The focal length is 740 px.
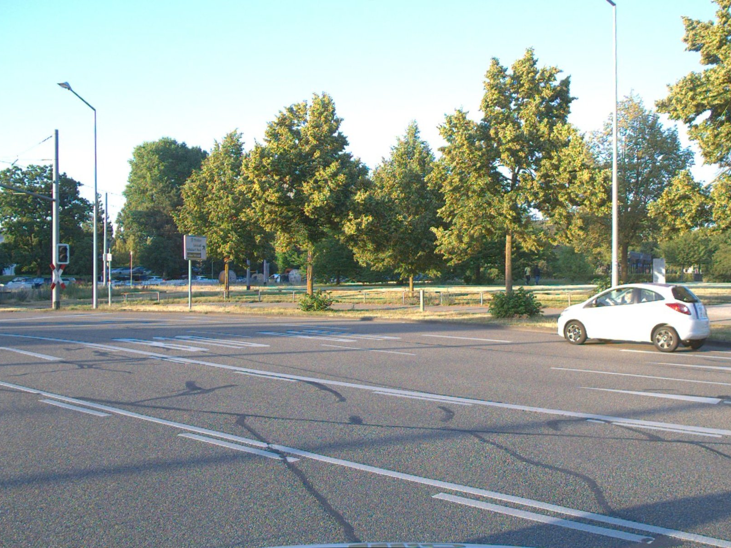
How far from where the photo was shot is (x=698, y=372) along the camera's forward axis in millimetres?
12685

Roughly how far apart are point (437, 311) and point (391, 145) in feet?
40.0

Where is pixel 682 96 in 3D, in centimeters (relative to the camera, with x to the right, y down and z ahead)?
(871, -465, 2018)

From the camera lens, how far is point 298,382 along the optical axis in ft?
35.7

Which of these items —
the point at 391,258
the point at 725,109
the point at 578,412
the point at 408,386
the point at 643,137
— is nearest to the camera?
the point at 578,412

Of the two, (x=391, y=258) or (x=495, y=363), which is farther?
(x=391, y=258)

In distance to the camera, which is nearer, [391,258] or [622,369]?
[622,369]

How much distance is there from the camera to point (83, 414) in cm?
809

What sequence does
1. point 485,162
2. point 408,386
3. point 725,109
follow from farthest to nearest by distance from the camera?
point 485,162
point 725,109
point 408,386

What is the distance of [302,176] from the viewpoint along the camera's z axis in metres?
32.9

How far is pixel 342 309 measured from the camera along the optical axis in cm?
3422

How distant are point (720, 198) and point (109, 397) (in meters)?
17.7

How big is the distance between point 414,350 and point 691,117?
11514mm

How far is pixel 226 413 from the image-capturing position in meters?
8.44

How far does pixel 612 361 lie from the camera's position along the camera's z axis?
14.3m

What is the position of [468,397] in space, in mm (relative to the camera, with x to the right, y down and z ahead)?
(1353, 1545, 9713)

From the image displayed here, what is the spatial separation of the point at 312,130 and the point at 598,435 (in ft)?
87.2

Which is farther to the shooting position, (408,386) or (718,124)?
(718,124)

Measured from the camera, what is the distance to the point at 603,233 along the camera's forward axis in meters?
32.0

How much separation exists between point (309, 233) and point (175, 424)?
85.0 ft

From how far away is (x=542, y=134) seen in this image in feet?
84.7

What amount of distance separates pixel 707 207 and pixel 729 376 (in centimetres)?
1084

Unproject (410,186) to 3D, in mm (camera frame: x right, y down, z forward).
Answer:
(2336, -4403, 38633)
